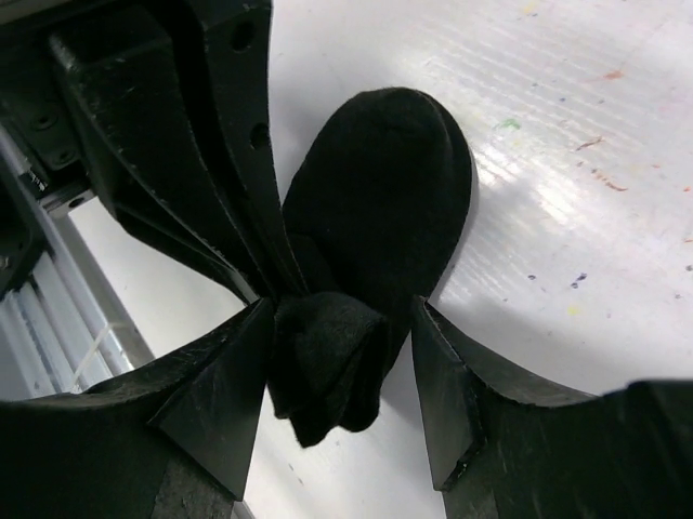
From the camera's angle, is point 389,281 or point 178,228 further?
point 389,281

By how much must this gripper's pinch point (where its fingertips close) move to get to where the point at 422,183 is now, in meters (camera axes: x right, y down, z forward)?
(0.033, -0.049, 0.026)

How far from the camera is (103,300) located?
28.3 centimetres

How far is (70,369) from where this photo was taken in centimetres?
28.4

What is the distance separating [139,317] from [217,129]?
0.619ft

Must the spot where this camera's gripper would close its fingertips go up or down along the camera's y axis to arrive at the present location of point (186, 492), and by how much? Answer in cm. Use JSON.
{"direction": "down", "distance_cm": 2.4}

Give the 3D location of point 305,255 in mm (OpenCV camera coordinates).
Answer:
(-22, -1, 188)

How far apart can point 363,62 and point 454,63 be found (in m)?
0.048

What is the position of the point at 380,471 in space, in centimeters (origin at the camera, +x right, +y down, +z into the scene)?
(1.1, 9.0, 17.8)

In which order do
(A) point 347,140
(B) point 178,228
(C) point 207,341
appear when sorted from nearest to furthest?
(C) point 207,341
(B) point 178,228
(A) point 347,140

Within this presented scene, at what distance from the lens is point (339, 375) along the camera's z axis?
120 mm

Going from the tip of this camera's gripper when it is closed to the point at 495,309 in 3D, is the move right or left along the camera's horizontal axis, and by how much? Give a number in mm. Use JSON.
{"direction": "right", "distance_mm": 60}

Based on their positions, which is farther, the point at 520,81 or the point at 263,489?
the point at 263,489

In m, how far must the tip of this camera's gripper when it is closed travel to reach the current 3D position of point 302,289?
0.023

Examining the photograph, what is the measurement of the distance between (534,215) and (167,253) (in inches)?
5.71

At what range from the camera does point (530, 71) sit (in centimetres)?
17.4

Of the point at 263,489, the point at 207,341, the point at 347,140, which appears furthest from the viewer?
the point at 263,489

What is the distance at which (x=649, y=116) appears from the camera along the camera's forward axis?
152 millimetres

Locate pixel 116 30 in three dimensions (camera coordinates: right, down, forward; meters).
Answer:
(-0.049, -0.046, 0.086)

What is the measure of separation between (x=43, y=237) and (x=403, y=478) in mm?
318

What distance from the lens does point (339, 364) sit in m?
0.120

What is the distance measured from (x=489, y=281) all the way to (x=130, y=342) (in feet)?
0.723

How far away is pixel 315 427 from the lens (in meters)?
0.124

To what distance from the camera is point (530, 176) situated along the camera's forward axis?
16.8cm

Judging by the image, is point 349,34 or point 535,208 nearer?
point 535,208

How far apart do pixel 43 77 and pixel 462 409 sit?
11.0cm

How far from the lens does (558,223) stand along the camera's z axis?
6.34 inches
